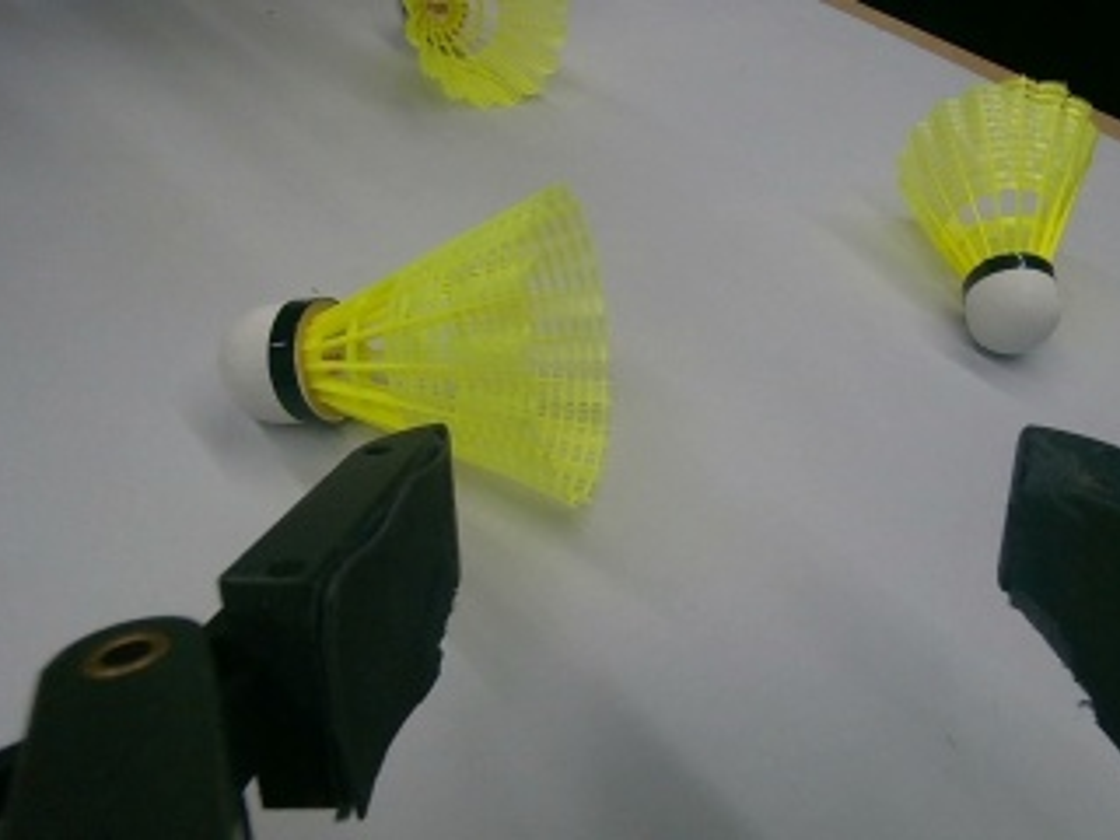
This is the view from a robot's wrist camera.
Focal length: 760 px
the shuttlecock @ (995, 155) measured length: 7.4 centimetres
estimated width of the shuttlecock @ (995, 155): 5.2 centimetres
